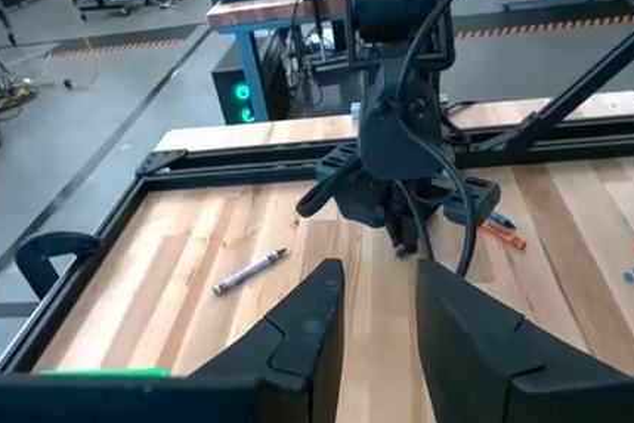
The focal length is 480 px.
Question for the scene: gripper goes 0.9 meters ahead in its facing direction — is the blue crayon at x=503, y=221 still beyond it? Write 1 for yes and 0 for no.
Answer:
0
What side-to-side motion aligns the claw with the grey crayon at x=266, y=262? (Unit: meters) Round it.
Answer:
Roughly 0.09 meters to the left for the grey crayon at x=266, y=262.
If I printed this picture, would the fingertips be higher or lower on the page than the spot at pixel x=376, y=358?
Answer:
The fingertips are higher in the picture.
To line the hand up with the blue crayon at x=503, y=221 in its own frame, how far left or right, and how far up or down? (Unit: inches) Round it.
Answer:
To center the blue crayon at x=503, y=221 on the tool axis, the gripper moves 7 inches to the right and 6 inches down.
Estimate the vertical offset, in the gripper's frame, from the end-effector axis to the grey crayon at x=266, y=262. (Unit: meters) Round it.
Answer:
For the arm to point straight at the grey crayon at x=266, y=262, its up/down shift in the gripper's frame is 0.19 meters down.
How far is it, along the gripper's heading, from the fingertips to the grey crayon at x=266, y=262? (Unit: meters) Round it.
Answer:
0.37 meters or so.
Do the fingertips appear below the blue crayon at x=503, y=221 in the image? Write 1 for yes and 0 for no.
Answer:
1.
